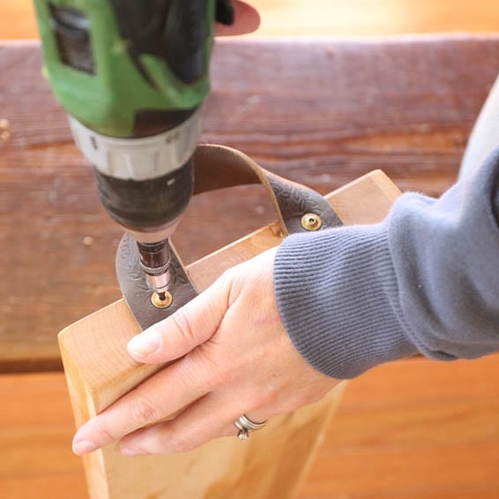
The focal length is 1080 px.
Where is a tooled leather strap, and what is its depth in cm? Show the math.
Pixel: (210, 179)
Endpoints: (122, 291), (290, 181)
Span in pixels = sqrt((290 - 122)^2 + (291 - 181)^2) = 201 px
Actual span ≈ 12.9 cm
Distance = focal length * actual span / span in pixels = 1080 * 12.9 / 201 = 69.3 cm
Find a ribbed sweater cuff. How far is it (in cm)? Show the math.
Pixel: (340, 300)
Endpoints: (316, 234), (367, 369)
Span in pixels = sqrt((367 - 316)^2 + (369 - 234)^2) = 144 px
Actual span ≈ 8.4 cm
Distance = focal length * actual span / span in pixels = 1080 * 8.4 / 144 = 63.0 cm
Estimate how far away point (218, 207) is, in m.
0.790
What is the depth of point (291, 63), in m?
0.876
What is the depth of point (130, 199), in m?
0.564
